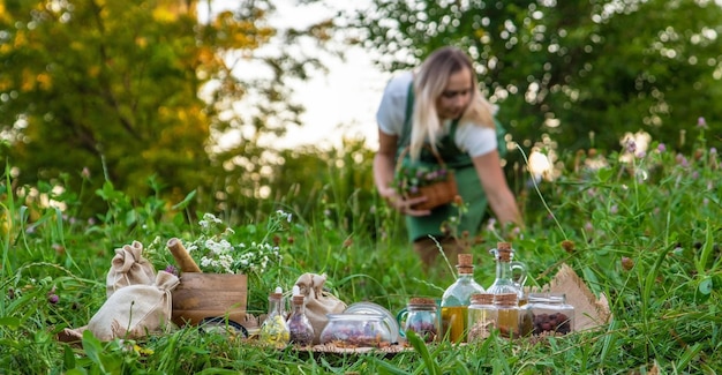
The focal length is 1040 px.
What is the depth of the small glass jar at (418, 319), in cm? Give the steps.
Endpoints: (426, 297), (426, 342)
Physical size ≈ 12.8 cm
Size in the image = 342 - 297 = 45 px
Depth = focal length × physical size / size in the image = 1040 × 12.8 / 45 = 295.8 cm
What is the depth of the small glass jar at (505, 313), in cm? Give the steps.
Endpoints: (505, 293), (510, 337)
Physical size ≈ 12.5 cm
Size in the image = √((510 - 505)² + (337 - 293)²) = 44 px
Depth = focal length × physical size / size in the image = 1040 × 12.5 / 44 = 295.5 cm
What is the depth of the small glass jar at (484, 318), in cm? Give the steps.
Endpoints: (483, 293), (482, 339)
Physical size ≈ 13.0 cm
Size in the image = √((483 - 482)² + (339 - 293)²) = 46 px
Depth = focal length × physical size / size in the image = 1040 × 13.0 / 46 = 293.9 cm
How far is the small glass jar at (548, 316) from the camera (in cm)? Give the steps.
Endpoints: (524, 314), (574, 314)
Physical size ≈ 14.4 cm
Size in the image = 574 - 524 = 50 px
Depth = focal length × physical size / size in the image = 1040 × 14.4 / 50 = 299.5 cm
